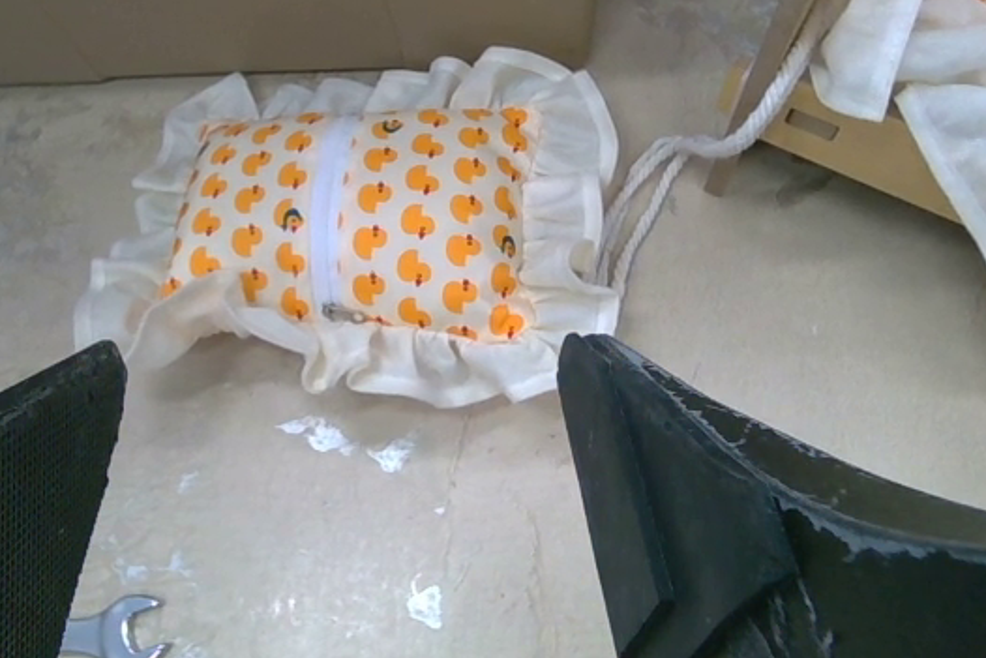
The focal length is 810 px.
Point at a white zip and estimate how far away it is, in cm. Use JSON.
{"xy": [338, 134], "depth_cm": 41.0}
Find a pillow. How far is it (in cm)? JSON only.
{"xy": [372, 218], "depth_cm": 38.2}
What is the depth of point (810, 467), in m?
0.088
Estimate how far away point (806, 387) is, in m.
0.376
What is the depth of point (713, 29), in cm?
47.0
